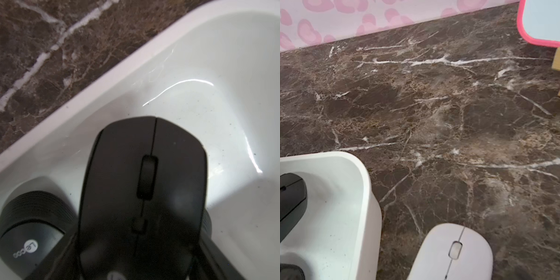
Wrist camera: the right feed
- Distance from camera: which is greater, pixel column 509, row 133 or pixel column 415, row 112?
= pixel column 415, row 112
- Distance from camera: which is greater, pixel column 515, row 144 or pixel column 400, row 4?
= pixel column 400, row 4
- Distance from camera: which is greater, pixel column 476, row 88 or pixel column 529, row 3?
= pixel column 476, row 88
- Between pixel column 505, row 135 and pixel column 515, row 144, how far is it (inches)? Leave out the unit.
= 0.6
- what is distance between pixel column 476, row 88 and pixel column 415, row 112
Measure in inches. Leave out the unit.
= 3.4
